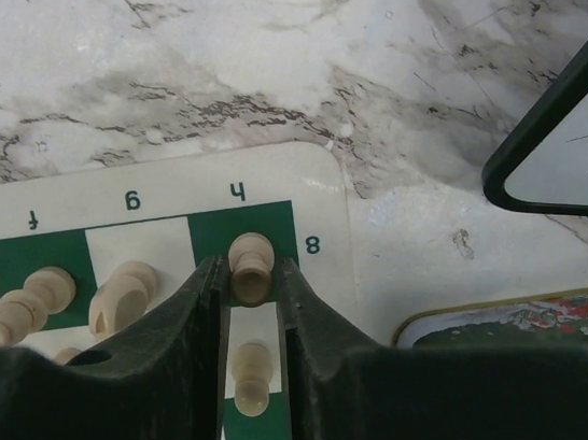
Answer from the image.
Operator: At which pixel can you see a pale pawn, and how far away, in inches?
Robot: (251, 371), 6.5 inches
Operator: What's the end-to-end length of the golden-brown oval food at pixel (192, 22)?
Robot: Not in frame.
